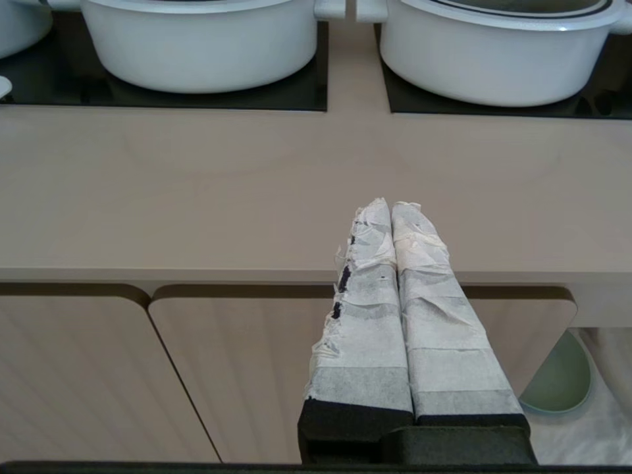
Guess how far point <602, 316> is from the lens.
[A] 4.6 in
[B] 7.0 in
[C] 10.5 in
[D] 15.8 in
[D] 15.8 in

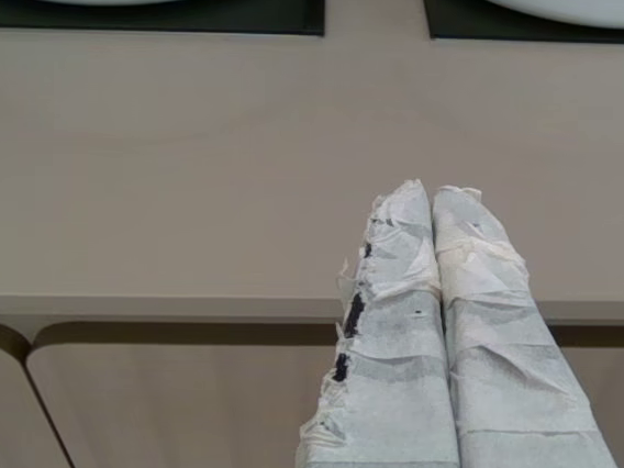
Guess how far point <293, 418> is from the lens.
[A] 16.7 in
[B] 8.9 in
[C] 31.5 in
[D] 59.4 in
[A] 16.7 in

